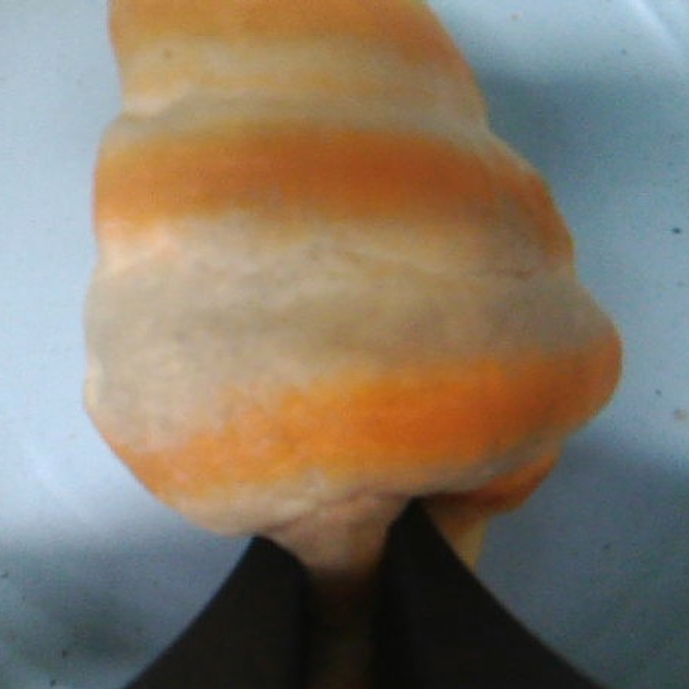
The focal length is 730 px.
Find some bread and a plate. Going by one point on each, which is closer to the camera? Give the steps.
Bread: at (343, 321), depth: about 8.5 cm
Plate: at (27, 577), depth: about 12.4 cm
Comparison: 8.5 < 12.4
Closer to the camera: bread
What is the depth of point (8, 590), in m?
0.12
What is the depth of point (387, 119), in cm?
9.2
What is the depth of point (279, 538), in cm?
9.1
